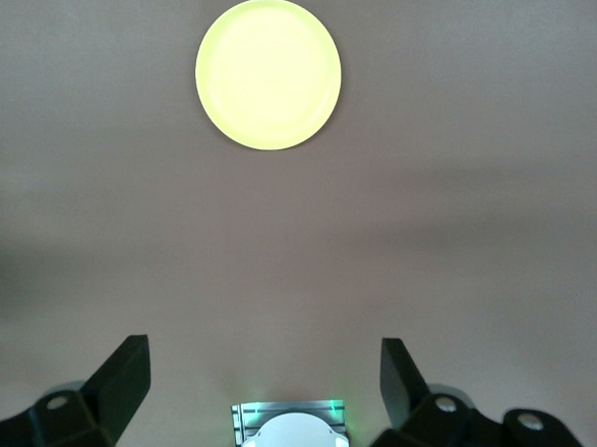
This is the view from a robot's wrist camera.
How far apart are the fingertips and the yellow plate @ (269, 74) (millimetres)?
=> 417
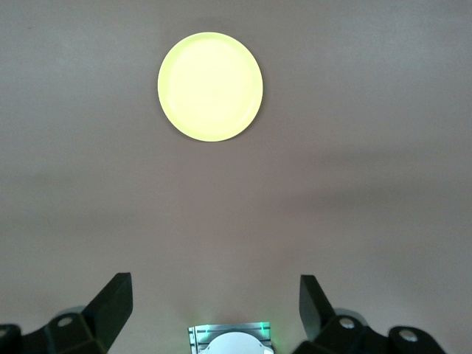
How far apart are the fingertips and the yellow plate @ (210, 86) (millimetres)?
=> 418
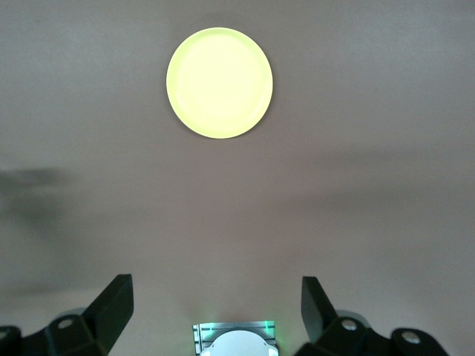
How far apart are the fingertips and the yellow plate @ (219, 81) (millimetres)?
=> 418
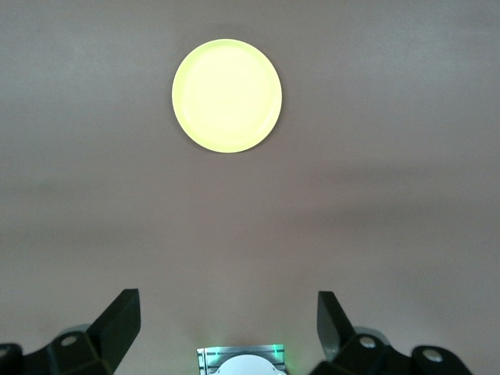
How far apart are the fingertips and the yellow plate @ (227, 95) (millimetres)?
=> 421
